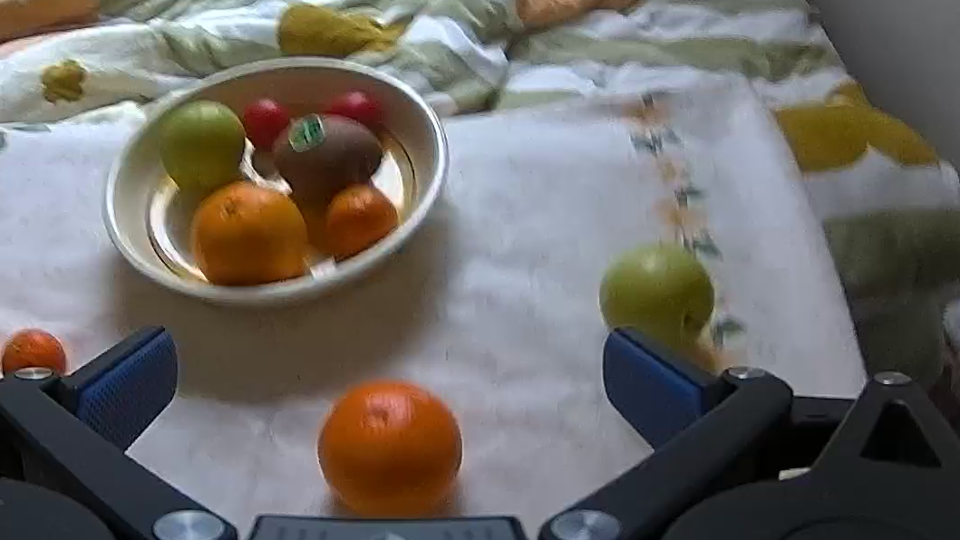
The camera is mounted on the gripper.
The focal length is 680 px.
Is the kiwi at (322, 153) narrower than 9 cm or not? True or false?
Answer:
True.
camera frame: the location of the kiwi at (322, 153) relative to the green apple at (201, 137), as left/right, up/down, forward/back distances?
Answer:
7.1 cm right, then 1.0 cm down, then 1.5 cm back.
